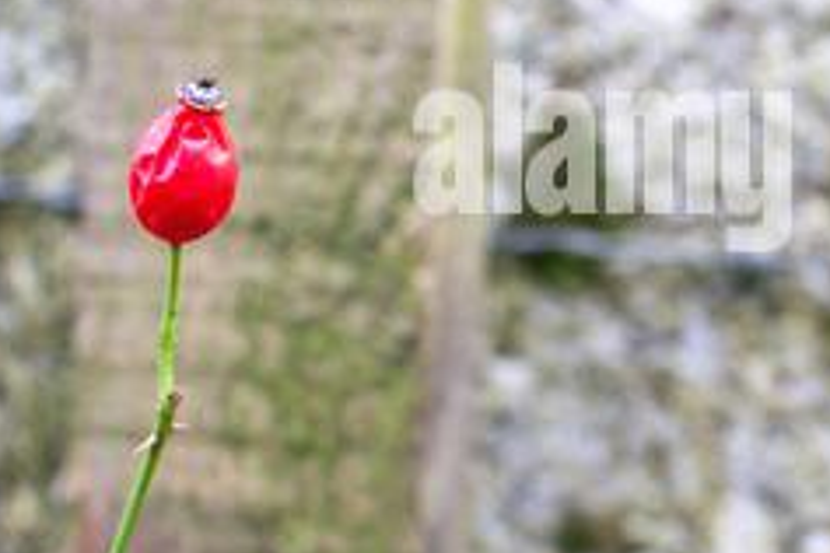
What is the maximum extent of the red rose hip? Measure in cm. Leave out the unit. 1.9
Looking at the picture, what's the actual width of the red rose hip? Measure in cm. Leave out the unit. 1.2
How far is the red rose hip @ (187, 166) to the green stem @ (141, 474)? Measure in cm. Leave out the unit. 3.7
